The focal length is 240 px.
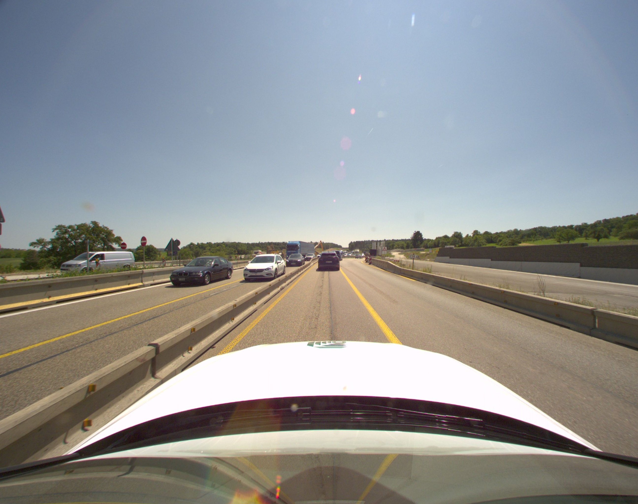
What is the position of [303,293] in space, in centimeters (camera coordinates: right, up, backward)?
(-77, -157, -893)

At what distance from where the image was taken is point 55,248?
51673mm

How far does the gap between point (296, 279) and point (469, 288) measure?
8.48 m

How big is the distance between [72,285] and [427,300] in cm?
1206

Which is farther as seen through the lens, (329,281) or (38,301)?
(329,281)

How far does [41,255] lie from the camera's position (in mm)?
51614

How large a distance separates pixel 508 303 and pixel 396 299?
298 centimetres

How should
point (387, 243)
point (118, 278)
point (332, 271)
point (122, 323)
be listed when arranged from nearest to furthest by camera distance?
point (122, 323) < point (118, 278) < point (332, 271) < point (387, 243)

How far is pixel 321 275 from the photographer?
15181 mm

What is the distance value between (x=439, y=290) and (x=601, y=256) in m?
42.3

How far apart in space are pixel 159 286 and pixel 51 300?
430cm

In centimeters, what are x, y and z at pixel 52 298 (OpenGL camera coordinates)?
(-878, -152, -774)

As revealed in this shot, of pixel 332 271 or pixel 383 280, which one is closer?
pixel 383 280

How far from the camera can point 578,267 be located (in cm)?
3659

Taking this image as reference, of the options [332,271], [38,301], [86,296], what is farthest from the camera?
[332,271]

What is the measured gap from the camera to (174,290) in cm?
1027

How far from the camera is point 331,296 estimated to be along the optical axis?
8045 millimetres

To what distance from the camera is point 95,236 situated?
54.6 m

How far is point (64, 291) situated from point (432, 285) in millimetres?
14258

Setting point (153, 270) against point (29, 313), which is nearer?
point (29, 313)

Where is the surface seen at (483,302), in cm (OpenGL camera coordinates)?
(493, -157, -736)

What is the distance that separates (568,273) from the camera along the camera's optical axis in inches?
1498

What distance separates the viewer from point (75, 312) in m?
6.55
